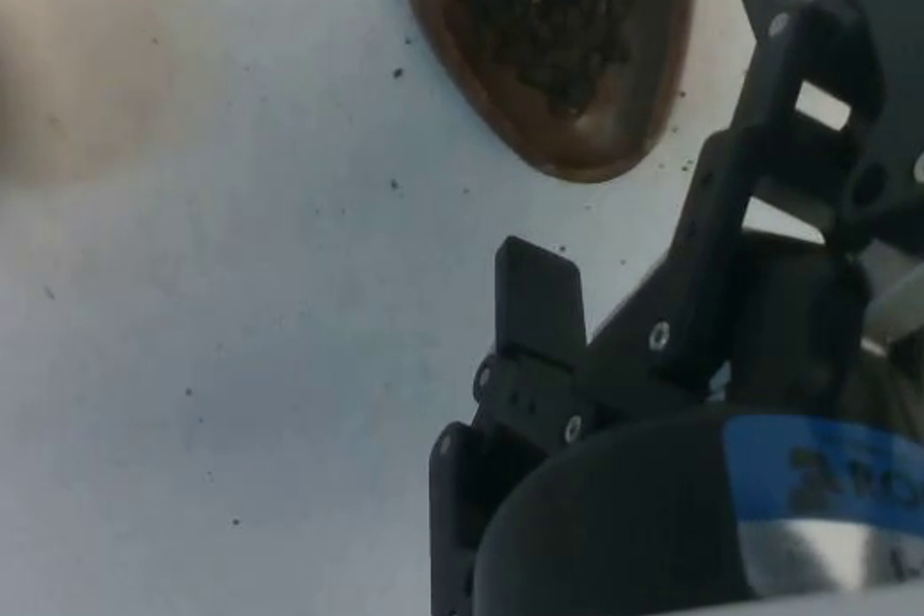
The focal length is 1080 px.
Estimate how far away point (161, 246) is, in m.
0.362
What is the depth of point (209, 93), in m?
0.325
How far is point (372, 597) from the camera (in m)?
0.500
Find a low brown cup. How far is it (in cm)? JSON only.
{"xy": [591, 146], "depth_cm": 32.7}
